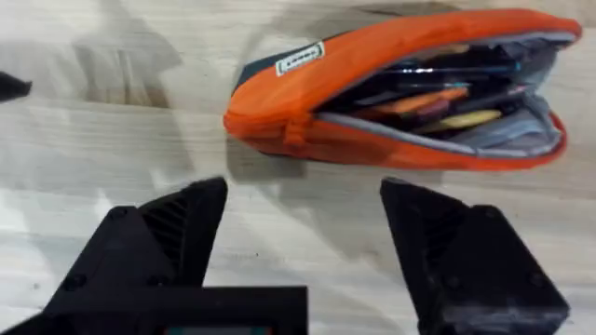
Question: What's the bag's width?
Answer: 90 mm

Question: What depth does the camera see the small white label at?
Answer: 235 mm

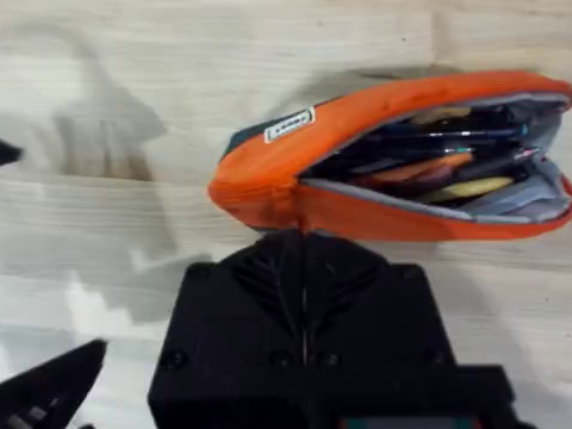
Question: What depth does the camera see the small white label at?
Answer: 287 mm

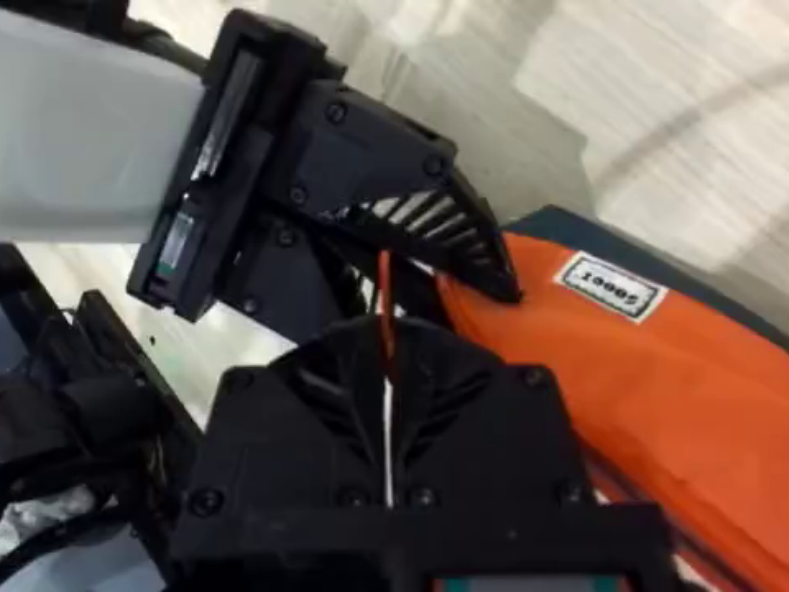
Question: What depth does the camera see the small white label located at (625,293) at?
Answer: 224 mm

